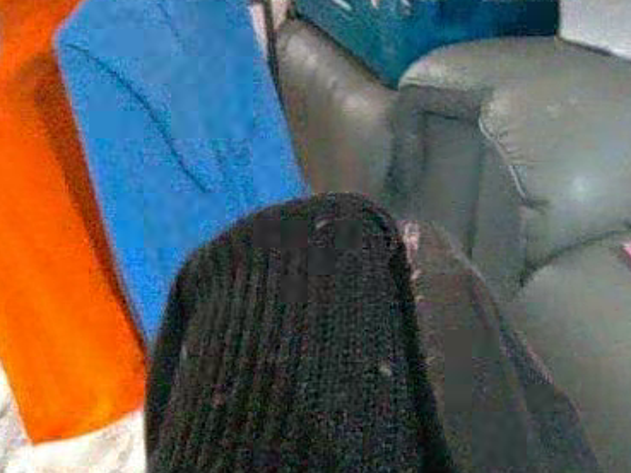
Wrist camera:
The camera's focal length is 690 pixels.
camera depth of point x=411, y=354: 0.069m
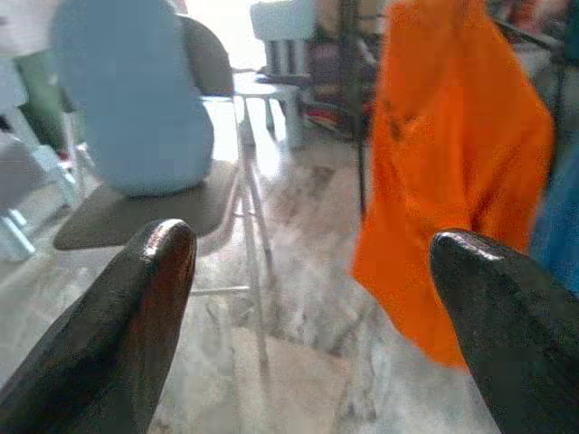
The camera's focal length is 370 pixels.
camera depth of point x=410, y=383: 0.805m
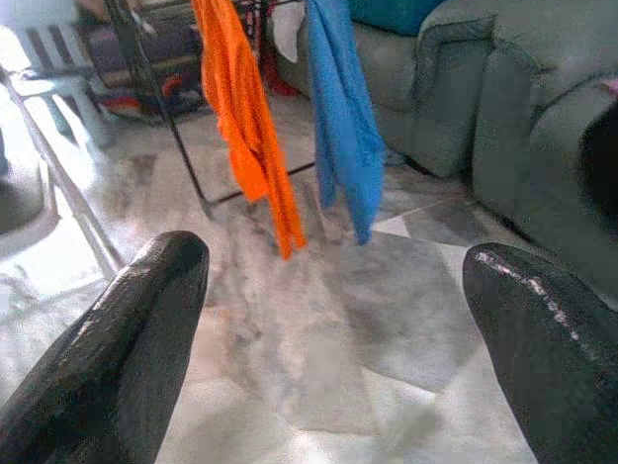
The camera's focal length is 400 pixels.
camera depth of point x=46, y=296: 1.060m
